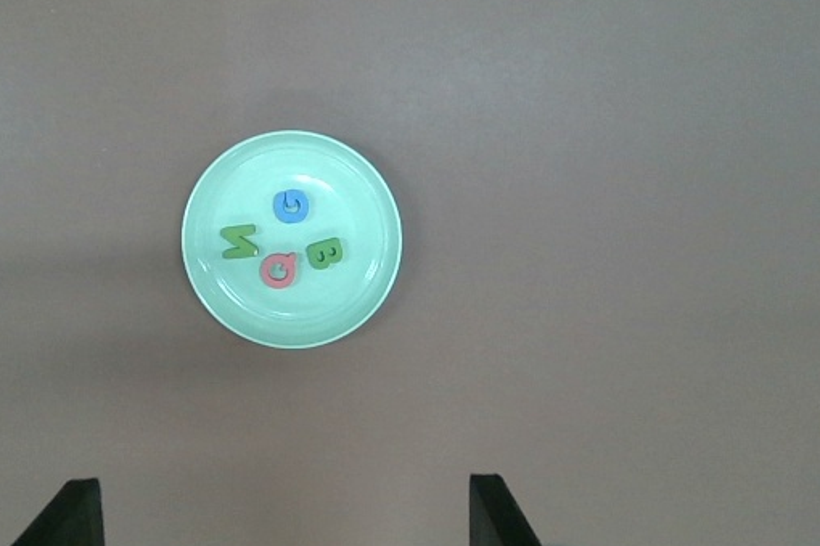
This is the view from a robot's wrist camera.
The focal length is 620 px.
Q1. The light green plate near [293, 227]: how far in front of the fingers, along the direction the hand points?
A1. Roughly 0.426 m.

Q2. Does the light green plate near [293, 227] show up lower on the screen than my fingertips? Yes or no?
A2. No.

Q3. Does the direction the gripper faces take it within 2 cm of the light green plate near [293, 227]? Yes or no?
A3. No

